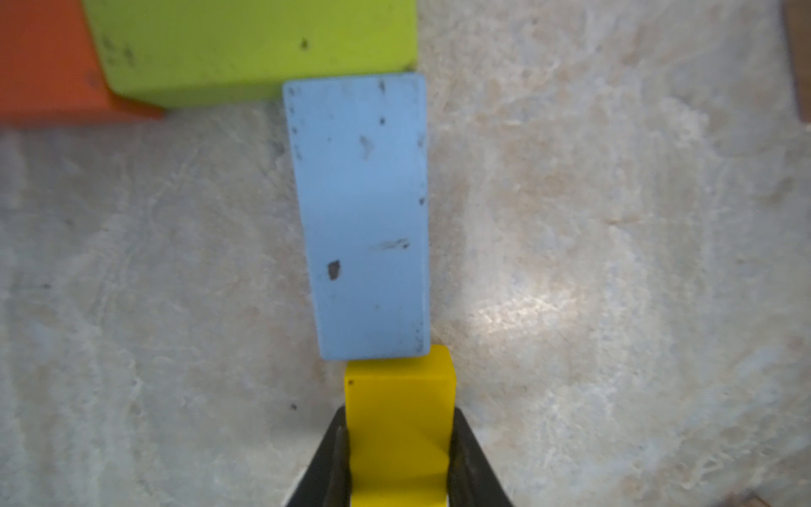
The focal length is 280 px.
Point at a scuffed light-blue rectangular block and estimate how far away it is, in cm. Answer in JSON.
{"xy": [356, 120], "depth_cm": 5.8}
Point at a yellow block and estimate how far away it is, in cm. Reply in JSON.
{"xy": [401, 393], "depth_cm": 7.4}
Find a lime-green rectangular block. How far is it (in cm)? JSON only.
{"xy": [184, 53], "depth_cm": 5.4}
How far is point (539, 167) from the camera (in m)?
0.075
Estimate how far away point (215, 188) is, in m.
0.076
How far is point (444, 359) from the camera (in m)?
0.078
